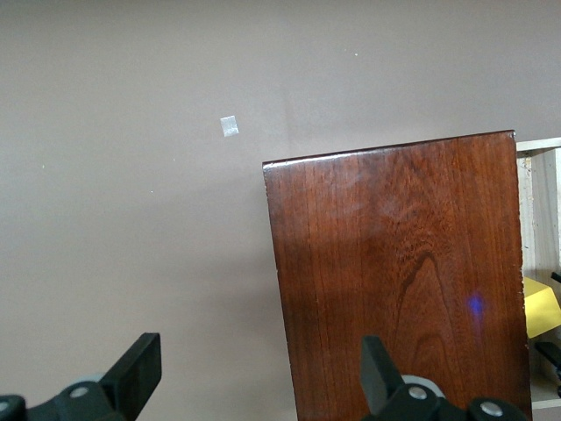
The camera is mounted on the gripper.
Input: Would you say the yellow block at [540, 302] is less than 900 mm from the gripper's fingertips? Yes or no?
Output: Yes.
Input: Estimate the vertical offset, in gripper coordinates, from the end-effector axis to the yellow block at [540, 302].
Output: Down by 60 mm.
